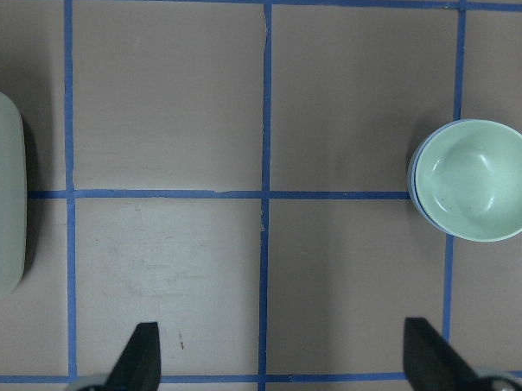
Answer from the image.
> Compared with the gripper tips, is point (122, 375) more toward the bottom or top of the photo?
bottom
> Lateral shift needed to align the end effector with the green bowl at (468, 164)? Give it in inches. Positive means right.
10.2
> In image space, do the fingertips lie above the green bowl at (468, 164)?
no
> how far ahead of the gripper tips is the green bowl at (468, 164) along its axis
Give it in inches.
13.7
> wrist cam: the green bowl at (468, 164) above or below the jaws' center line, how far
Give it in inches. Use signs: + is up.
1.8
